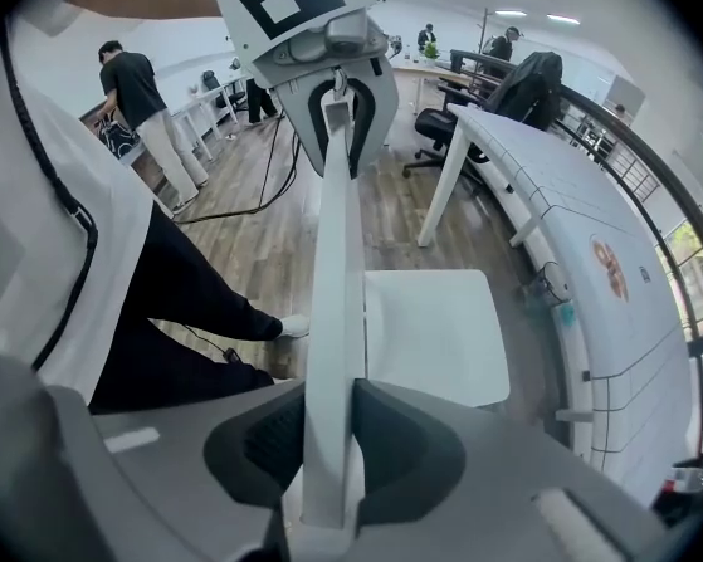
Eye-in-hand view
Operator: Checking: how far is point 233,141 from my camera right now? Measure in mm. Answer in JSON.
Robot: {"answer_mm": 2163}
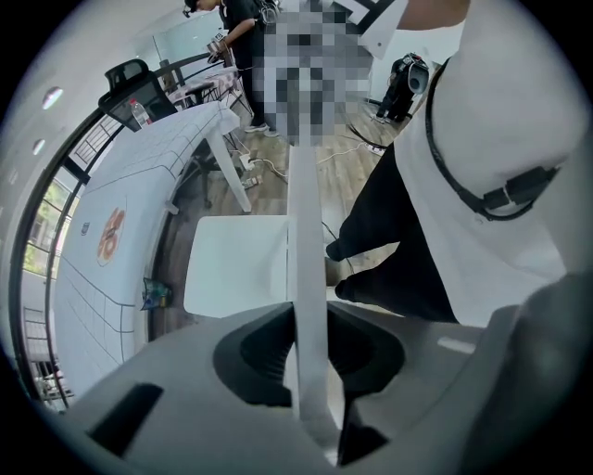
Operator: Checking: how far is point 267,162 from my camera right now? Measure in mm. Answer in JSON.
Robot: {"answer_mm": 1256}
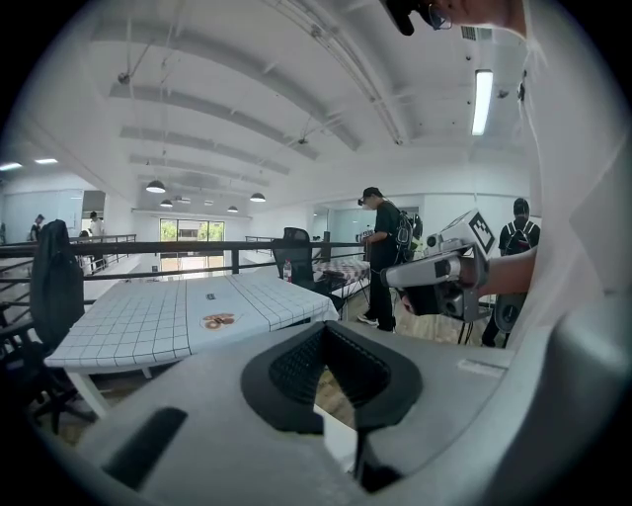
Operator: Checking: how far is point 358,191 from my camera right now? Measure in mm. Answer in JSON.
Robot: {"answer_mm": 3548}
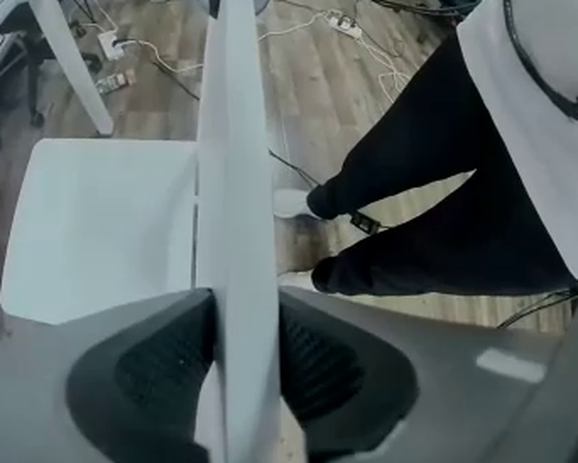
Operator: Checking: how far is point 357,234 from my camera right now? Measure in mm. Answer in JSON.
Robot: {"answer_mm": 1097}
